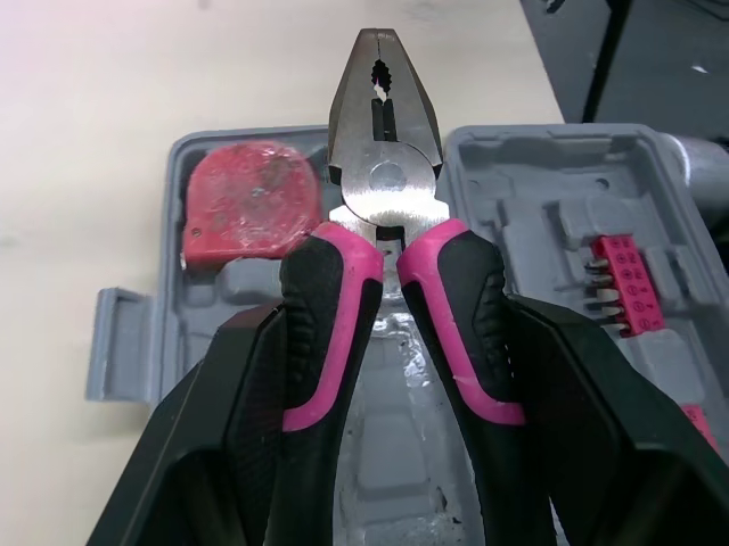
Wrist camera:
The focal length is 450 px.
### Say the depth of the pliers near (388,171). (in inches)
4.2 inches from the camera.

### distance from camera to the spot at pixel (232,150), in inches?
8.1 inches, roughly.

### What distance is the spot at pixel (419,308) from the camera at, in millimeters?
That's 91 millimeters.

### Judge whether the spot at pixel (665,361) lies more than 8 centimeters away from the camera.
Yes

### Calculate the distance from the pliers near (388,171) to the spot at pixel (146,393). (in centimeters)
Somewhere around 12.6 centimeters.

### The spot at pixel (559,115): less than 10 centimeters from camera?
No

